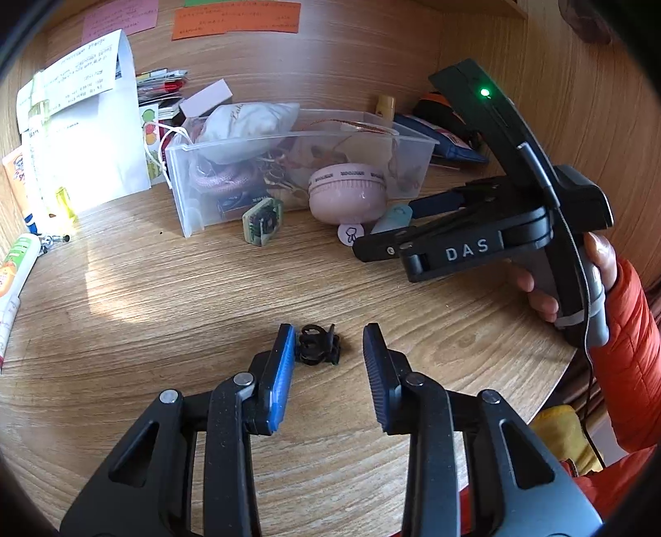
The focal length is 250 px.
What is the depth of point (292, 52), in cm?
31.4
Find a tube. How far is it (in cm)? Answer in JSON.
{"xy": [393, 217], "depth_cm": 21.3}
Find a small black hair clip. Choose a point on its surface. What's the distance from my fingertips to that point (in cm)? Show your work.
Where the fingertips would meet: pixel (330, 333), depth ≈ 13.1 cm
Small black hair clip: pixel (318, 345), depth ≈ 11.9 cm
Forward = object depth - fingertip depth = 11.9 - 13.1 = -1.2 cm
Right of the fingertips ≈ -0.6 cm
Down from the fingertips ≈ 0.3 cm
Distance = sqrt(forward^2 + right^2 + down^2) = sqrt((-1.2)^2 + (-0.6)^2 + 0.3^2) = 1.4 cm
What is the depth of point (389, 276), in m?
0.18
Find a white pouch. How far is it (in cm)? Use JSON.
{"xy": [248, 128], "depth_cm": 17.1}
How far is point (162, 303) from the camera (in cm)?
13.8
